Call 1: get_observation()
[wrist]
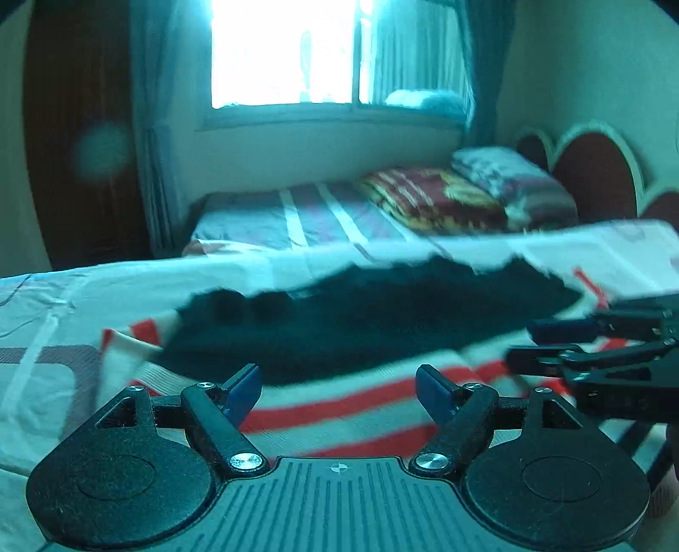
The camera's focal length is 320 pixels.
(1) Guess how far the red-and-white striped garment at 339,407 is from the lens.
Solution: The red-and-white striped garment at 339,407 sits about 0.6 feet away.
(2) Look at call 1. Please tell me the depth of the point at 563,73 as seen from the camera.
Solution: I'd estimate 4.1 feet.
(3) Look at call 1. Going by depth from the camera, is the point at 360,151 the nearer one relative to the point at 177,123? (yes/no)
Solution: No.
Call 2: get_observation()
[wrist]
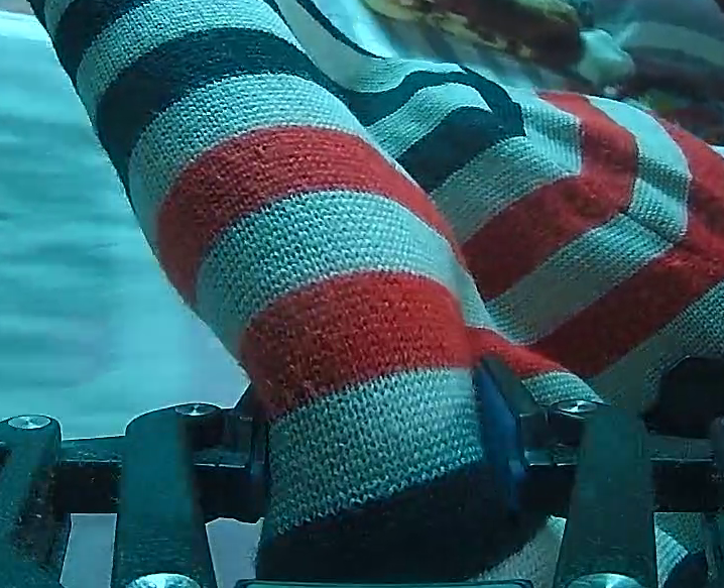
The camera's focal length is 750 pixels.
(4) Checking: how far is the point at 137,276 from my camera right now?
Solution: Around 1.0 feet.
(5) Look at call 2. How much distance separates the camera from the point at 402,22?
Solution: It's roughly 4.3 feet from the lens.
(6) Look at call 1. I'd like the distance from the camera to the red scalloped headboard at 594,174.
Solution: Approximately 4.1 feet.
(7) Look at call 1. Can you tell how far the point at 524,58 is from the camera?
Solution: Depth: 4.8 feet.
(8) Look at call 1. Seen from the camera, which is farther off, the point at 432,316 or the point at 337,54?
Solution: The point at 337,54 is more distant.
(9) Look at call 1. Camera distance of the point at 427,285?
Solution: Roughly 0.9 feet from the viewpoint.
